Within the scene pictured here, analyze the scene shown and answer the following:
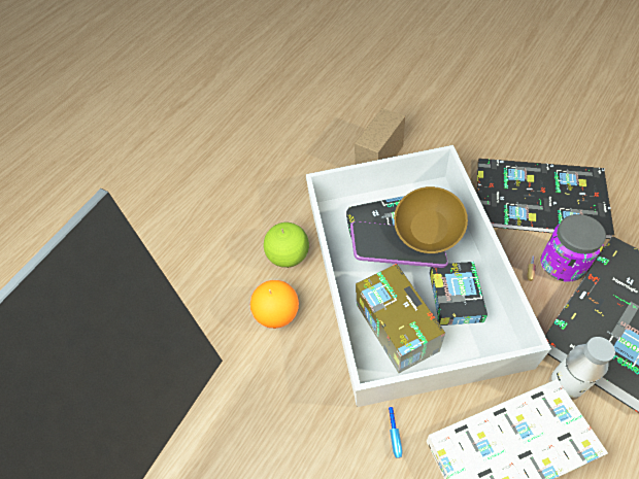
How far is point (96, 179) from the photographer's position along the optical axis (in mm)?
1000

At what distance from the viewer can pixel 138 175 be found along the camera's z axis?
3.268ft

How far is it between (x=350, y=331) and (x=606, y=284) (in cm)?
38.5

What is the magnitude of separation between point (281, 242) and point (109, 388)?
0.37 meters

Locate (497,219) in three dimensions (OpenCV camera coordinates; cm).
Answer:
(30.1, -3.3, 84.9)

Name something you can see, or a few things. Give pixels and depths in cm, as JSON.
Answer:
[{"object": "box", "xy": [399, 317], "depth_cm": 69.8}, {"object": "phone", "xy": [389, 246], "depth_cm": 77.3}, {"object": "plug", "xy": [395, 436], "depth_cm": 66.9}, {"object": "bottle", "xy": [583, 366], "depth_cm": 60.9}]

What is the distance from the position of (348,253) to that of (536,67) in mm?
615

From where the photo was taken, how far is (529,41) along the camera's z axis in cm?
112.5

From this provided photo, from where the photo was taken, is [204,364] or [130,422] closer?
[130,422]

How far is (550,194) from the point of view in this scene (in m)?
0.87

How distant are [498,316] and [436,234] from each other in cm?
15.5

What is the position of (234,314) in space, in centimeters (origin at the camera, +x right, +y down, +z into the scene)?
(-13.6, 12.1, 80.5)

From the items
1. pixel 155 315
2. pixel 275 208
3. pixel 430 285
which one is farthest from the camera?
pixel 275 208

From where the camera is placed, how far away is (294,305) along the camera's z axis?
0.75 meters

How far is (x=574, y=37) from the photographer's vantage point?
3.674 ft

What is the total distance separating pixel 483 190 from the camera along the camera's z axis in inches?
34.93

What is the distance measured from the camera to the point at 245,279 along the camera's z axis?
0.84 m
